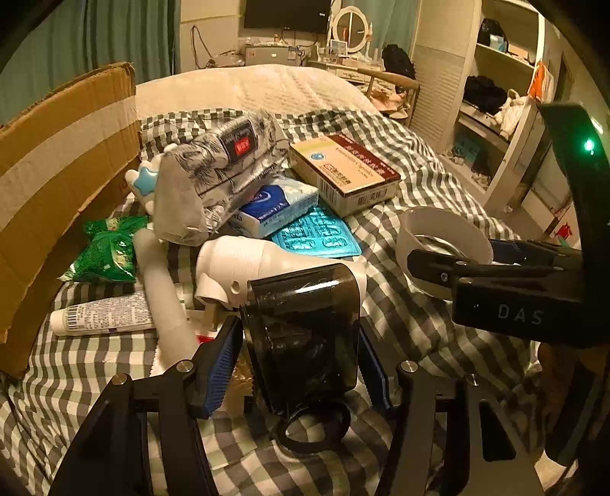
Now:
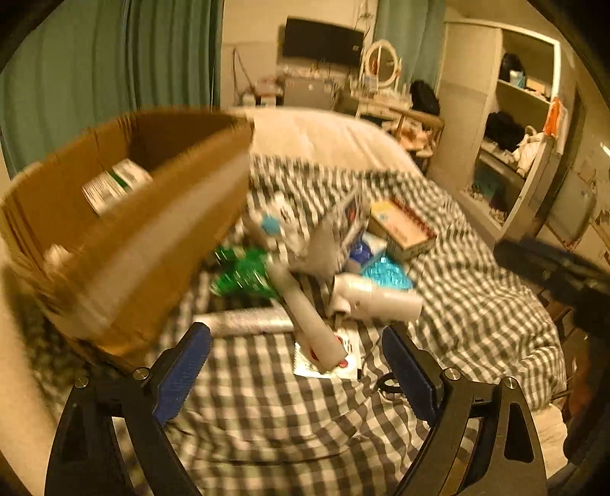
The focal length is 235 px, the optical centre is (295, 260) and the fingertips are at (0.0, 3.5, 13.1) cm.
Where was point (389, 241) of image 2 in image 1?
[323, 186]
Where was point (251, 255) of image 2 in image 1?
[122, 227]
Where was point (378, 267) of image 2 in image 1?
[303, 225]
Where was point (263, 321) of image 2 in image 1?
[115, 316]
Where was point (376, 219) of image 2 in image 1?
[306, 158]
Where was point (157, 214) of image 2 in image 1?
out of view
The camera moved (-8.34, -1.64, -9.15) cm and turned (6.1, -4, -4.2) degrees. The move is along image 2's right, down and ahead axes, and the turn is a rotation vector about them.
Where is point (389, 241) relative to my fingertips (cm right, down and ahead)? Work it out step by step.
Match in image 1: (323, 186)
Lens distortion: too large to triangulate
Depth: about 30.7 cm
Right of the camera: about 12.9 cm
Down from the camera: about -2.7 cm
From the fingertips = (right, down, depth) - fingertips = (12.9, -2.7, 30.7) - (0.0, 3.5, 13.1) = (12.9, -6.2, 17.6) cm
Between the fingers? no
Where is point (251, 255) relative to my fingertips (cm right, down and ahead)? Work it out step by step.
Match in image 1: (122, 227)
Lens distortion: too large to triangulate
Depth: about 26.1 cm
Right of the camera = (x - centre x) * depth / focal length = (251 - 295) * 26.1 / 235 = -4.9 cm
Down from the camera = (y - centre y) * depth / focal length = (255 - 260) * 26.1 / 235 = -0.6 cm
From the fingertips = (right, down, depth) - fingertips = (-4.9, -0.6, 26.1) - (0.0, 3.5, 13.1) = (-4.9, -4.1, 13.0) cm
Between the fingers? no
